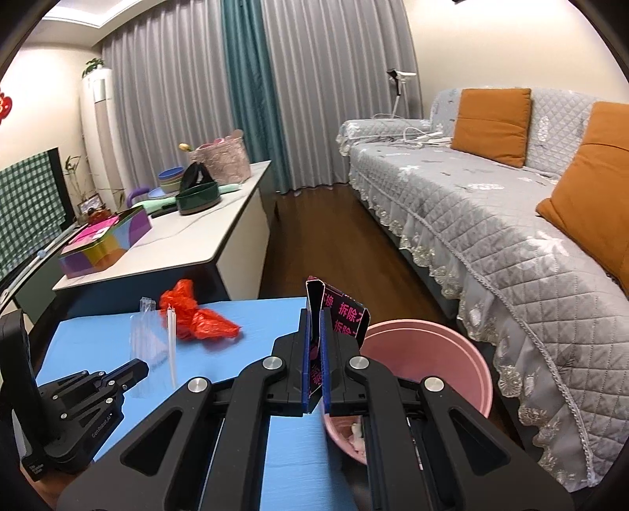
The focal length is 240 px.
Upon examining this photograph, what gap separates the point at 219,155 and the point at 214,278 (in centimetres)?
60.5

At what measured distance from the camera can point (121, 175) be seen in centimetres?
150.9

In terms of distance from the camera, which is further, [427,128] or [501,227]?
[427,128]

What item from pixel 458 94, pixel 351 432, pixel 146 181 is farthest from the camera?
pixel 146 181

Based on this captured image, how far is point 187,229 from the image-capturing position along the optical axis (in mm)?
517

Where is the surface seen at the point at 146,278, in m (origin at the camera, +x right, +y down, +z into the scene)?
(-0.317, 0.039, 0.377)

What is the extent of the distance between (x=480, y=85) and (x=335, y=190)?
4.790 ft

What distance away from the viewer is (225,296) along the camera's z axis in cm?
42.1

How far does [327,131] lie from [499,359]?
205.7cm

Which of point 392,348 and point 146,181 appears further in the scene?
point 146,181

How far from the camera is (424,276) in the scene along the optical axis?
74.6cm

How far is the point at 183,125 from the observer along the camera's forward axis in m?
1.718

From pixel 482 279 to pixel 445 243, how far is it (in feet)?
0.545

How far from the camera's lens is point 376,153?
109.3cm

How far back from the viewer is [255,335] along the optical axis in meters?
0.351

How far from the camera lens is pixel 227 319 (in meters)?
0.353

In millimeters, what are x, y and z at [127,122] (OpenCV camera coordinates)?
(-1824, -1327, 1545)
